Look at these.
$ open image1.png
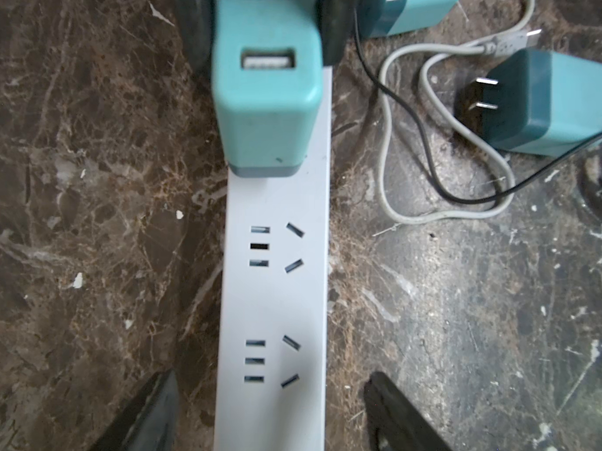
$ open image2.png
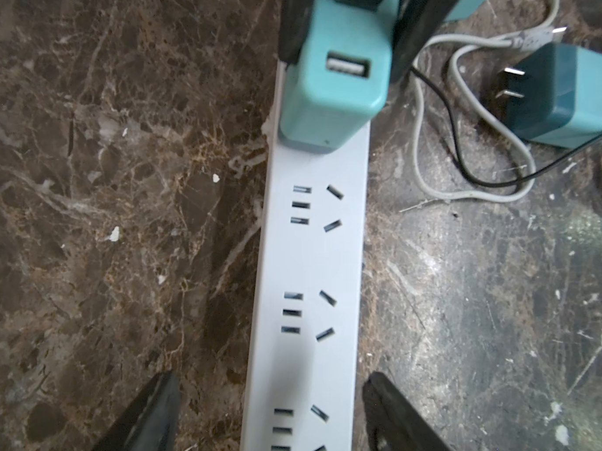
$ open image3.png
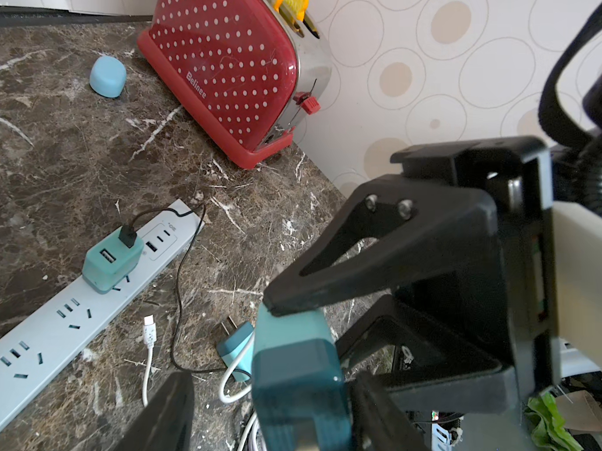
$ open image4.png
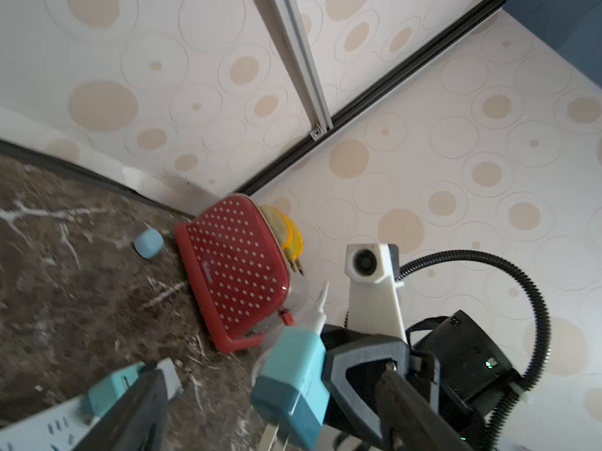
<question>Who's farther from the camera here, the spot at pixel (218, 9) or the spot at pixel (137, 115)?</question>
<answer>The spot at pixel (137, 115).</answer>
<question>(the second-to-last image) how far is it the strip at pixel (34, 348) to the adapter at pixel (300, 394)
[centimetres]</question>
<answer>That's roughly 23.2 cm.</answer>
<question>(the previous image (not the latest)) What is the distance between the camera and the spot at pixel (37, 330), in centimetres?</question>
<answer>About 20.3 cm from the camera.</answer>
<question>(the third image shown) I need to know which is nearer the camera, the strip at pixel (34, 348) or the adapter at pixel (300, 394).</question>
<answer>I'd say the adapter.</answer>
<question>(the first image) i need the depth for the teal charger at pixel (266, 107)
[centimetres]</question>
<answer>Roughly 6.5 cm from the viewpoint.</answer>
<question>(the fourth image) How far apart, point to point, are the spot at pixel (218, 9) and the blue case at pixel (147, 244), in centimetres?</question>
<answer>It comes to 36.9 cm.</answer>
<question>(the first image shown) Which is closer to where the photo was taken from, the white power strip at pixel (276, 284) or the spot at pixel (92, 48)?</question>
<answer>The white power strip at pixel (276, 284) is closest.</answer>
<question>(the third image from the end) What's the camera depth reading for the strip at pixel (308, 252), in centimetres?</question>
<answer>Depth: 12.4 cm.</answer>
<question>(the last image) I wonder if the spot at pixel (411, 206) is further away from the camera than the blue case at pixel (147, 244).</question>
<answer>yes</answer>
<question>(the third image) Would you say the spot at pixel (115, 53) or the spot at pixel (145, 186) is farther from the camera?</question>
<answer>That would be the spot at pixel (115, 53).</answer>
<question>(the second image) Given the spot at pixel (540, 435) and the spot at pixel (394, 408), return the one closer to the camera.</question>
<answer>Going with the spot at pixel (394, 408).</answer>
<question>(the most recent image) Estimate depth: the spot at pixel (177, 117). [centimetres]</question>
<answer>55.3 cm or so.</answer>
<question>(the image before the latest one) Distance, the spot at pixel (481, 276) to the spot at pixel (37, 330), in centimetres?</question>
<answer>Roughly 28.5 cm.</answer>
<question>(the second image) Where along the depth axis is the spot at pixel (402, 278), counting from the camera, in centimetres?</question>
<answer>16.5 cm from the camera.</answer>
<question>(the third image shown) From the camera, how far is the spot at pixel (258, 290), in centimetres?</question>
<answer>Roughly 39.5 cm.</answer>
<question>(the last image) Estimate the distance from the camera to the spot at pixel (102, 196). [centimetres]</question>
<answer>About 47.7 cm.</answer>
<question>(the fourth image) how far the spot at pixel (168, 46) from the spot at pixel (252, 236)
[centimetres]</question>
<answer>It comes to 32.6 cm.</answer>
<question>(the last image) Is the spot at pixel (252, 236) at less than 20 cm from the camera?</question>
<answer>no</answer>
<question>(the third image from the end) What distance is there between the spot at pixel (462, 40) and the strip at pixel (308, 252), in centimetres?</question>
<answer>It's about 15.5 cm.</answer>
